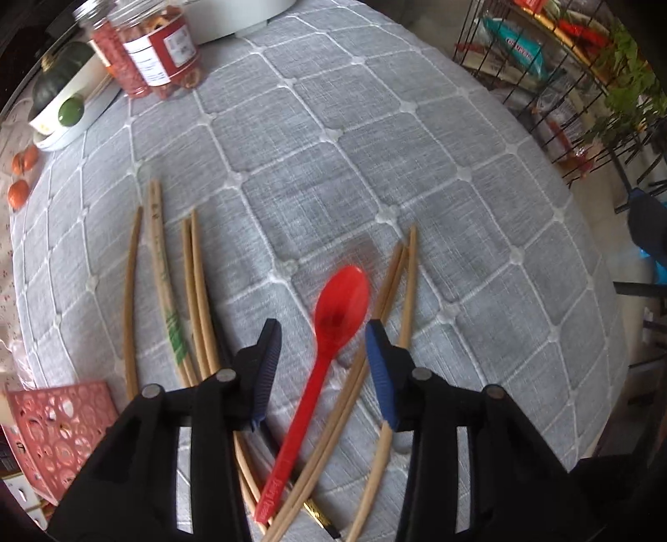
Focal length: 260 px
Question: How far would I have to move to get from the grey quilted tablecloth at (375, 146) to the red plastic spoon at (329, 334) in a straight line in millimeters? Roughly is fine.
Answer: 126 mm

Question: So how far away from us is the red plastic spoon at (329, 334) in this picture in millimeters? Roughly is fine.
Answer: 134 mm

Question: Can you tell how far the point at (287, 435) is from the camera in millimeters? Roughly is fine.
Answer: 120 mm

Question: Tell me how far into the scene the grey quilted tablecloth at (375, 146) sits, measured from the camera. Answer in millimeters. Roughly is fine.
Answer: 161 mm

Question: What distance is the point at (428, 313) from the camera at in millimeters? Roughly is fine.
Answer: 139 mm

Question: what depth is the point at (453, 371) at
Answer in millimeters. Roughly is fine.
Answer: 130 mm

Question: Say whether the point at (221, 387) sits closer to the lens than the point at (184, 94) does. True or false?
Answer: True

